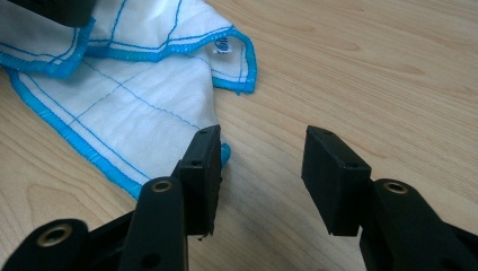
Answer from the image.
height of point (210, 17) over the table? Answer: 29 mm.
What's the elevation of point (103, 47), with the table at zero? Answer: 15 mm.
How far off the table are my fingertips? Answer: 26 mm.
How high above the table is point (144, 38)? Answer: 16 mm.
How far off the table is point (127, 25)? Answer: 22 mm.
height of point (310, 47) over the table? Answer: 0 mm.
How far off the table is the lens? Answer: 122 mm.
